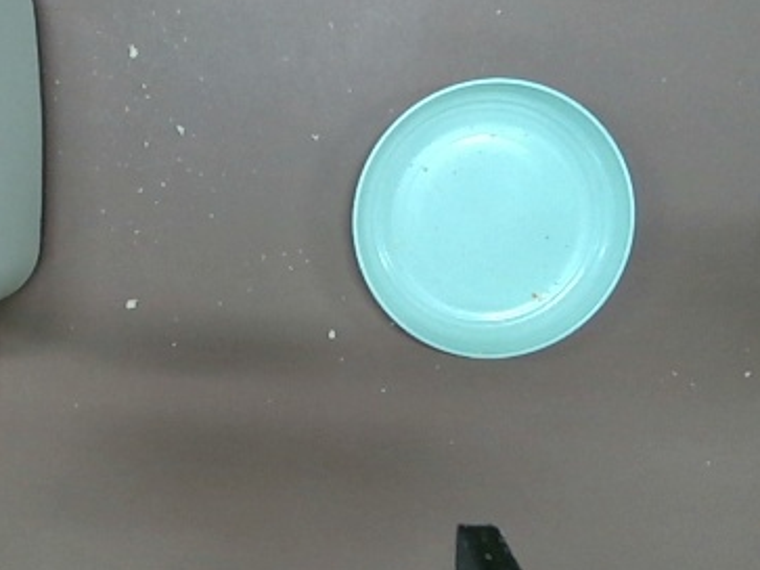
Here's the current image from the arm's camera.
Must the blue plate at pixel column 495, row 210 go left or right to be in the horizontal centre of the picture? left
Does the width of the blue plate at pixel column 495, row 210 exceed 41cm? no
